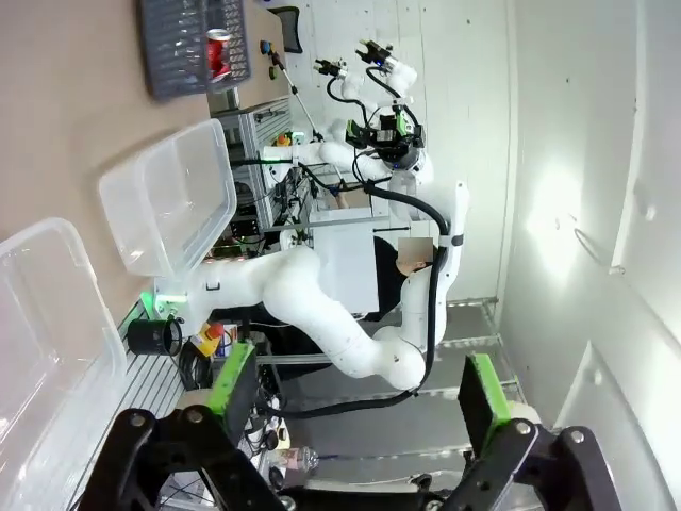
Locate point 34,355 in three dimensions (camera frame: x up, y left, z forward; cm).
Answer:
(-11.2, 36.4, 34.7)

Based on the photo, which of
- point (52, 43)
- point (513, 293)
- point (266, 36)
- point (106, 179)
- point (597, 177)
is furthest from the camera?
point (513, 293)

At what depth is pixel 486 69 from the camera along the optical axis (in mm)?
3381

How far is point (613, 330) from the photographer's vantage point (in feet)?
7.076

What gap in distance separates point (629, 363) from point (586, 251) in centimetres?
93.4

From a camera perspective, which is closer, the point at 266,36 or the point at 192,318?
the point at 192,318

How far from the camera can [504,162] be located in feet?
12.535

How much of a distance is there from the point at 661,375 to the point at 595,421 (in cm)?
91.0

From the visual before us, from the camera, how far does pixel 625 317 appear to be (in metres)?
2.011

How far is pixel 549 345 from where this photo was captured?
10.513 feet

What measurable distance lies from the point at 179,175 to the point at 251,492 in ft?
2.569

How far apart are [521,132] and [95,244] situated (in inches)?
158.63

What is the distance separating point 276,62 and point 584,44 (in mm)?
2231

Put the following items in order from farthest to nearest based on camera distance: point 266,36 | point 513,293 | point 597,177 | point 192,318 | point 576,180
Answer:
point 513,293, point 576,180, point 597,177, point 266,36, point 192,318

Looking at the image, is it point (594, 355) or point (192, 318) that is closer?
point (192, 318)

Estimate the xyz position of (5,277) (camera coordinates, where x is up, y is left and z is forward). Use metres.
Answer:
(-0.018, 0.374, 0.314)

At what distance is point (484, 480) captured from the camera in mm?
76

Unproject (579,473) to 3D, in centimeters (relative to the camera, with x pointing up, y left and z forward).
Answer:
(-5.4, -6.0, 7.4)

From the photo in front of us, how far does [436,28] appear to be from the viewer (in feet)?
10.569

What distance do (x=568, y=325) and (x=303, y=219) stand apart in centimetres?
233.3

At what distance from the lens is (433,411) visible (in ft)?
10.690

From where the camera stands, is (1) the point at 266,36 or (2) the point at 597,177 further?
(2) the point at 597,177

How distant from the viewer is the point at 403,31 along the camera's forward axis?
128.54 inches
